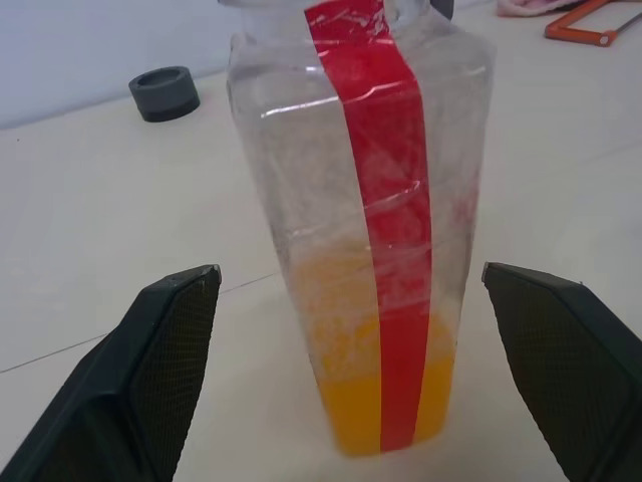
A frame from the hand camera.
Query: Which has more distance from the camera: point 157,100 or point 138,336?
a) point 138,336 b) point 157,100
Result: b) point 157,100
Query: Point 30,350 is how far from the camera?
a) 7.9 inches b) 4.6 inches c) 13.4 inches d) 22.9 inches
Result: a) 7.9 inches
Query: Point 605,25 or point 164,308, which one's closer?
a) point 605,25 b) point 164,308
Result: b) point 164,308
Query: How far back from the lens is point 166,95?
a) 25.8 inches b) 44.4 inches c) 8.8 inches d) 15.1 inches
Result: d) 15.1 inches
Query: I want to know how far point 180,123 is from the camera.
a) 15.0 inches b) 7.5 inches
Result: a) 15.0 inches
